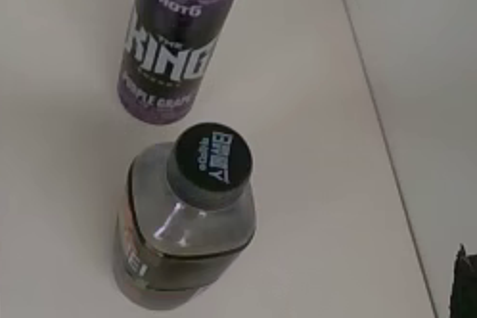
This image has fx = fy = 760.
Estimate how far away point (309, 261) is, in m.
0.539
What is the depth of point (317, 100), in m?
0.595
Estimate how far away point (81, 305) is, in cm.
48.3
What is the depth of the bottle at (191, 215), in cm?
41.4
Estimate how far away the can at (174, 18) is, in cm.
45.1
